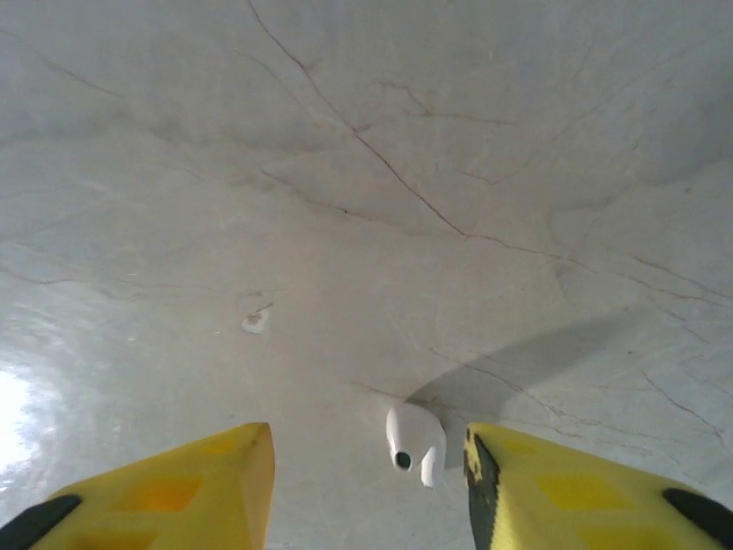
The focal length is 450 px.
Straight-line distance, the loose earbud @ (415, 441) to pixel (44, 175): 11 centimeters.
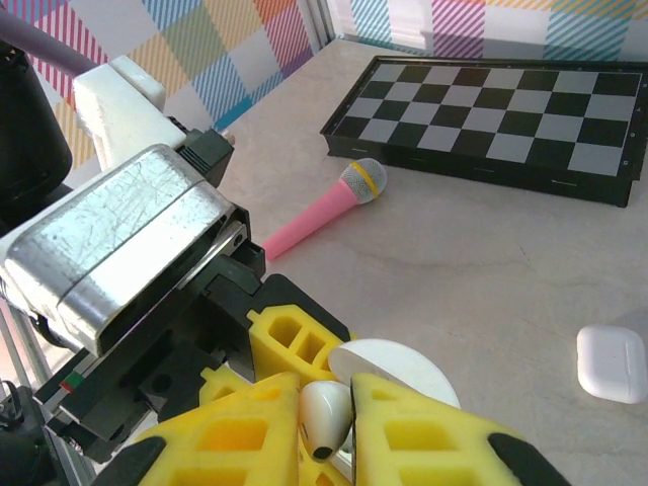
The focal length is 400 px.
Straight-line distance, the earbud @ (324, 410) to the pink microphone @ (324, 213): 40 centimeters.
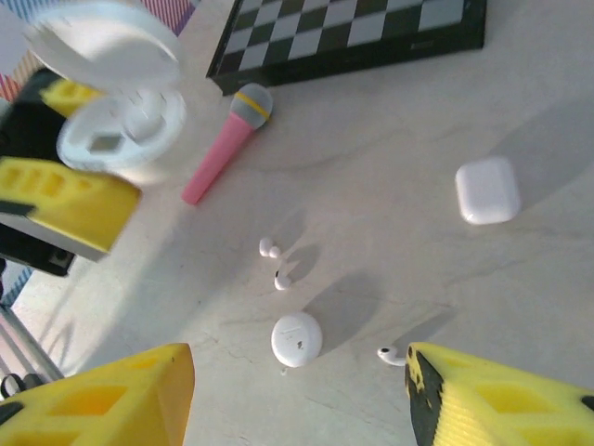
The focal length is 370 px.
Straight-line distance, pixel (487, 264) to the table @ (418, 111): 18 centimeters.
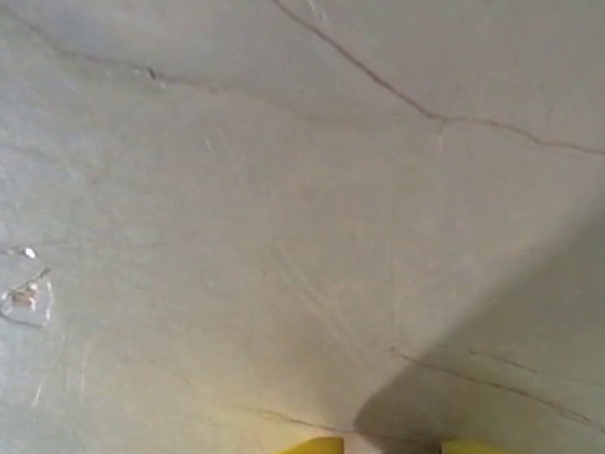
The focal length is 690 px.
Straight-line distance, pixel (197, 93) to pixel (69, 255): 3 centimeters.
